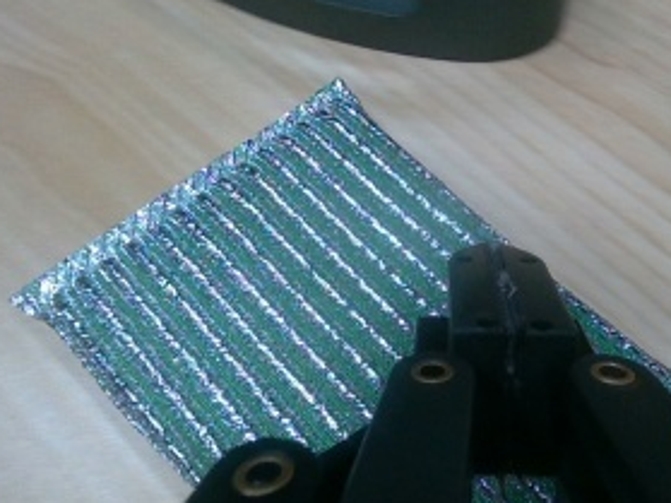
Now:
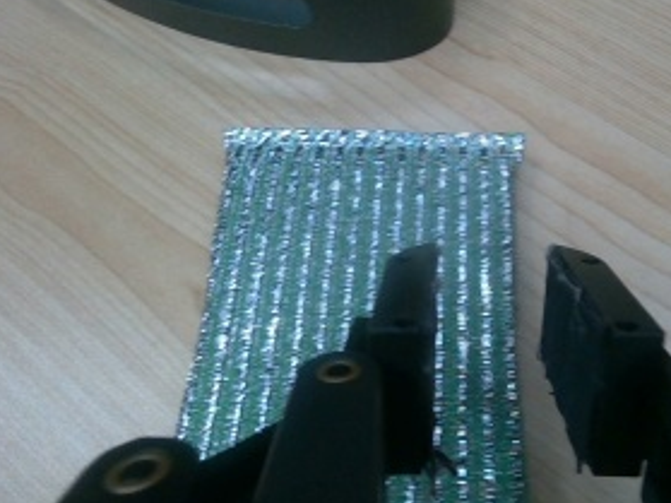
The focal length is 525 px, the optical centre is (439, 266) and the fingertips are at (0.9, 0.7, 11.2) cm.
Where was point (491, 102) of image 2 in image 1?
[611, 114]
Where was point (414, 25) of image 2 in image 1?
[524, 24]
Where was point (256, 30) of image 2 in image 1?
[342, 17]
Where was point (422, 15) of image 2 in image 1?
[533, 14]
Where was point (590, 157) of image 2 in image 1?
out of view
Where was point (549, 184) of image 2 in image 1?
out of view
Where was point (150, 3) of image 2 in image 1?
out of view
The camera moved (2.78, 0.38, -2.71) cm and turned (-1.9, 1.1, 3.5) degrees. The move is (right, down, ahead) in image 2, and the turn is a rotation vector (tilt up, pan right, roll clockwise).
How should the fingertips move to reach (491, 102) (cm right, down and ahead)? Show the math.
Same point in image 1: (611, 114)
Lens distortion: small
Corrected for the turn = (611, 114) rotated by (1.9, -1.1, -3.5) degrees = (592, 86)
Shift in x = 592 - 491 = 101 px
Pixels from centre = 592 - 439 = 153 px
Depth = (focal length × move right - pixels from centre × move ahead) / shift = (525 × 2.78 - 153 × (-2.71)) / 101 = (1459.5 - (-414.63)) / 101 = 1874.13 / 101 = 18.6 cm
Right of the camera = (x - centre x) × depth / focal length = (491 - 439) × 18.6 / 525 = 1.8 cm
Down from the camera = (y - centre y) × depth / focal length = (102 - 266) × 18.6 / 525 = -5.8 cm
From the fingertips = (right, down, depth) - fingertips = (1.8, -5.8, 18.6) - (0.9, 0.7, 11.2) = (0.9, -6.5, 7.4) cm
Between the fingers? no
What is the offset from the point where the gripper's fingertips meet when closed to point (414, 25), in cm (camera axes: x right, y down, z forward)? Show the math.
Same point in image 1: (524, 24)
Lens distortion: small
Corrected for the turn = (524, 24) rotated by (1.9, -1.1, -3.5) degrees = (499, -1)
Shift in x = 499 - 414 = 85 px
Pixels from centre = 499 - 439 = 60 px
Depth = (focal length × move right - pixels from centre × move ahead) / shift = (525 × 2.78 - 60 × (-2.71)) / 85 = (1459.5 - (-162.6)) / 85 = 1622.1 / 85 = 19.1 cm
Right of the camera = (x - centre x) × depth / focal length = (414 - 439) × 19.1 / 525 = -0.9 cm
Down from the camera = (y - centre y) × depth / focal length = (25 - 266) × 19.1 / 525 = -8.8 cm
From the fingertips = (right, down, depth) - fingertips = (-0.9, -8.8, 19.1) - (0.9, 0.7, 11.2) = (-1.8, -9.5, 7.9) cm
Between the fingers? no
